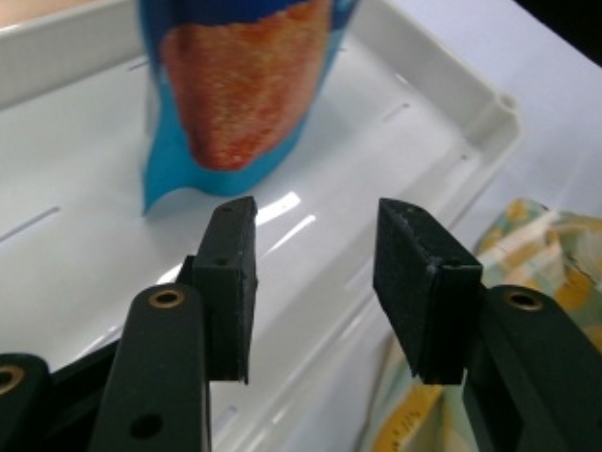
Q1. What distance separates the point at x=174, y=24 from the pouch seen at x=239, y=91, in centimetres? Round it. Answer in a sentence.
A1. The distance separating the point at x=174, y=24 and the pouch seen at x=239, y=91 is roughly 4 centimetres.

Q2. Distance of the point at x=362, y=260 relative to the point at x=437, y=162, in centimetres? Round it. Answer in a sentence.
A2. From the point at x=437, y=162 to the point at x=362, y=260 it is 10 centimetres.

Q3. How far would I have to move to get from the point at x=254, y=127 to the point at x=543, y=102 in a straight line, in centimetres? Round it. Answer in a sentence.
A3. The distance from the point at x=254, y=127 to the point at x=543, y=102 is 31 centimetres.

Q4. How far would I have to move to get from the point at x=218, y=343 to the point at x=222, y=104 in a straight line, in centimetres? Round it. Answer in a sentence.
A4. The point at x=218, y=343 and the point at x=222, y=104 sit about 10 centimetres from each other.

Q5. Work out how far the pouch seen at x=239, y=91 is from the camera's viewpoint. Give it in centimetres. Round it. Answer in a sentence.
A5. From where the picture was taken, the pouch seen at x=239, y=91 is about 15 centimetres away.

Q6. What's the camera-distance offset of the point at x=362, y=260 beyond the point at x=254, y=127, in centimetres? Round it. Answer in a sentence.
A6. Relative to the point at x=254, y=127, the point at x=362, y=260 is further back by 5 centimetres.

